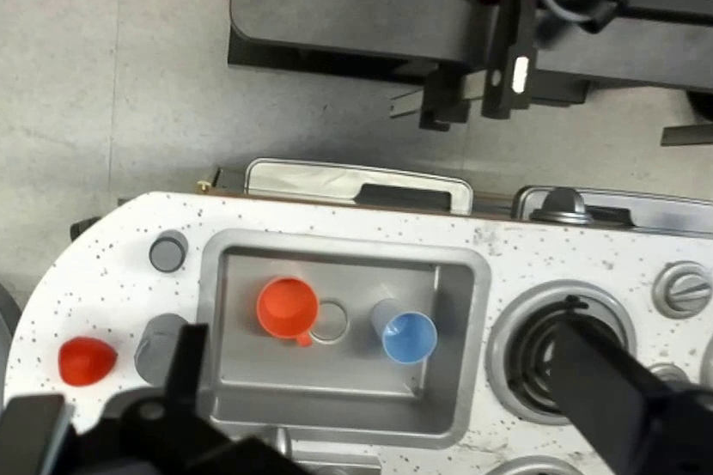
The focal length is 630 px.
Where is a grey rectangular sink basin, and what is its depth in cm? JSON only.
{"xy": [329, 409], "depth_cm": 59.4}
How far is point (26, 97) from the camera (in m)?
1.037
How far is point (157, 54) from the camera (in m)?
1.028
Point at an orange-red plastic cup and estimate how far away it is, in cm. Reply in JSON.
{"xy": [287, 307], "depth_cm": 57.0}
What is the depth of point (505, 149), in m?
1.071
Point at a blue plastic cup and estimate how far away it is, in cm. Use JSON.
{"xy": [410, 338], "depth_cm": 55.3}
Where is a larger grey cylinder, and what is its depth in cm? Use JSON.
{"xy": [155, 351], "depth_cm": 49.0}
